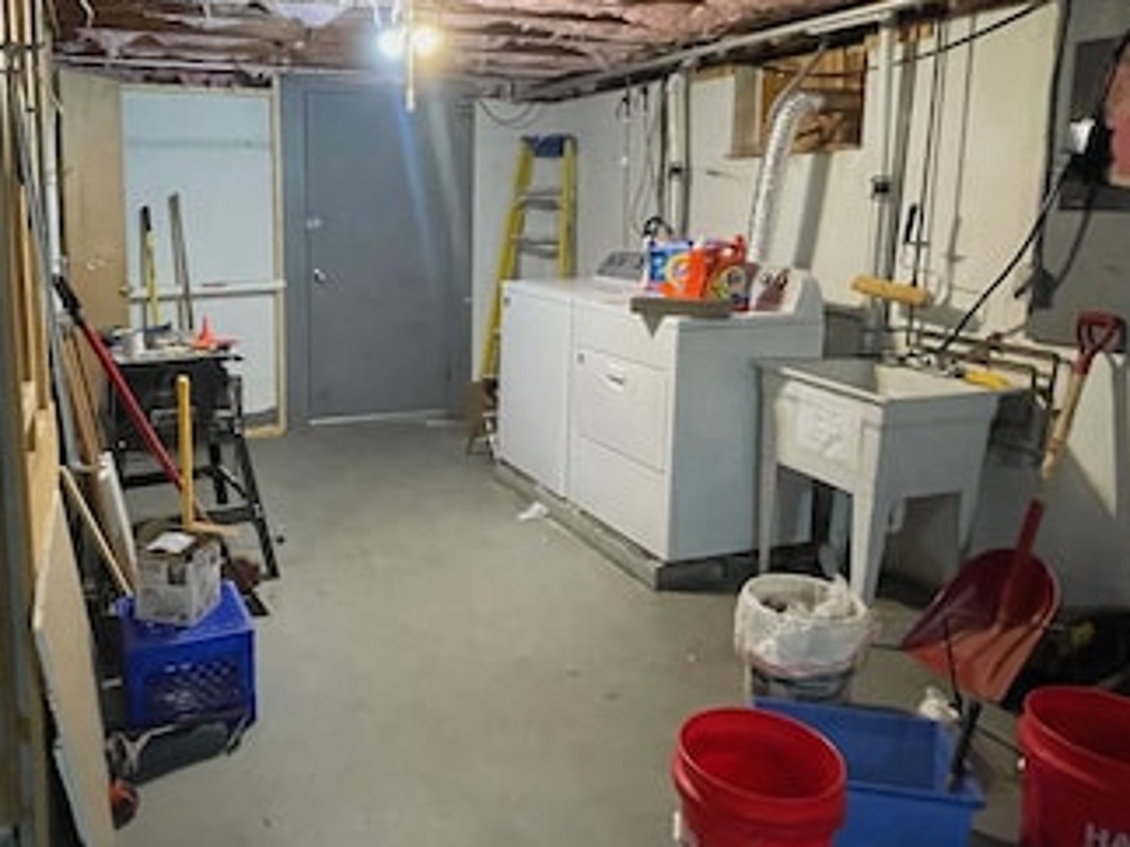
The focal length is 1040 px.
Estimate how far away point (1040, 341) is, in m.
2.35
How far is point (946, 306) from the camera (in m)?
2.59
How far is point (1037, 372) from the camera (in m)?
2.37
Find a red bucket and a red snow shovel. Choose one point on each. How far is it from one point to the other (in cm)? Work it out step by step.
Red bucket: pixel (757, 831), depth ≈ 145.5 cm
Red snow shovel: pixel (1009, 575), depth ≈ 214.6 cm
Offset across the image ≈ 76.1 cm
Depth offset = 214.6 - 145.5 = 69.1 cm
Distance = √(offset across the image² + depth offset²) = √(76.1² + 69.1²) = 102.8 cm
